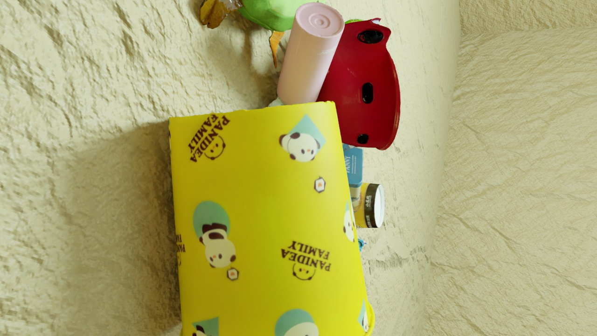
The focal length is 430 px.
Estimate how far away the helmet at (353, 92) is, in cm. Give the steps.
Edge pixels: (358, 21), (358, 146)
Actual span ≈ 21.2 cm
Span in pixels = 146 - 21 = 125 px
Depth = focal length · actual span / span in pixels = 430 · 21.2 / 125 = 72.9 cm
